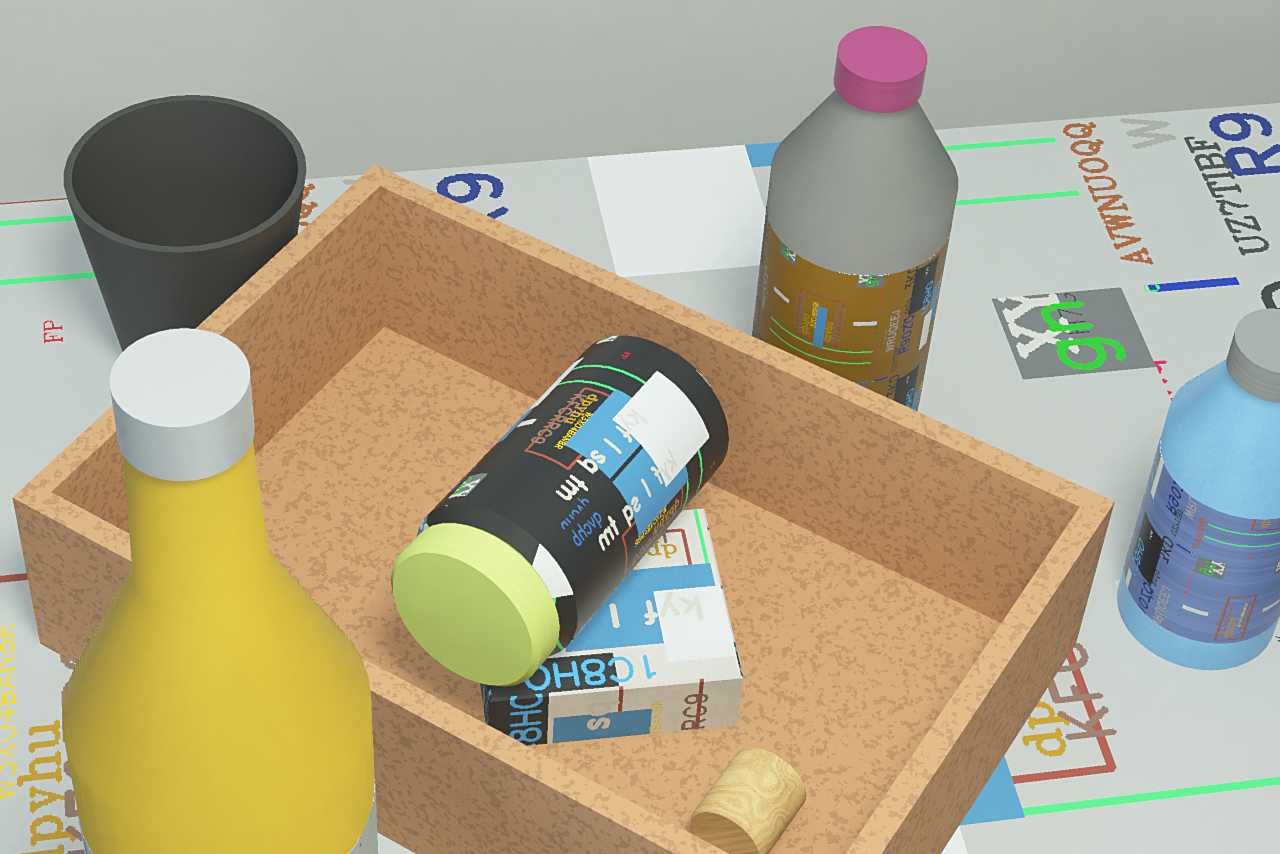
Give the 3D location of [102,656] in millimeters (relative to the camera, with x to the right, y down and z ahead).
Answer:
(-128, 55, 611)

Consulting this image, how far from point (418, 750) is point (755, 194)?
35.6 centimetres

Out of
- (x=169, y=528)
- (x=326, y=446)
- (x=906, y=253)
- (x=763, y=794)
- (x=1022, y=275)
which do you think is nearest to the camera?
(x=169, y=528)

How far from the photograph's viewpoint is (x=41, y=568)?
84.8 centimetres

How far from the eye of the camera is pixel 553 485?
2.701 ft

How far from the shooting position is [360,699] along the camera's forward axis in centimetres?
63.5

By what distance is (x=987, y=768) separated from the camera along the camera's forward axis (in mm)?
851

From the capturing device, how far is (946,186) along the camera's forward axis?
2.881ft

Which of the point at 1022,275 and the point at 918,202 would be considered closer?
the point at 918,202

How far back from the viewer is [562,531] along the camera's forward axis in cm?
81.5

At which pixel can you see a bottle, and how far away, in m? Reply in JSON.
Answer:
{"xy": [211, 644], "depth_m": 0.593}

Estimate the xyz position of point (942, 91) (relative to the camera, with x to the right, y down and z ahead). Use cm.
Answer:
(14.7, -16.3, 124.7)

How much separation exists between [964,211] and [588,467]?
0.29m

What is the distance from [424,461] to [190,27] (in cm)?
29.8

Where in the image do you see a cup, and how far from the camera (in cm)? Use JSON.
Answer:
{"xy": [181, 200], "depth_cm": 97.8}

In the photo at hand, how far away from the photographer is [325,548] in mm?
915

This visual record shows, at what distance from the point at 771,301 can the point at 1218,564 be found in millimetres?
180

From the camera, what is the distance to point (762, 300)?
92.1cm

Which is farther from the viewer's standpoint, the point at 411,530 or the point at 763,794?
the point at 411,530
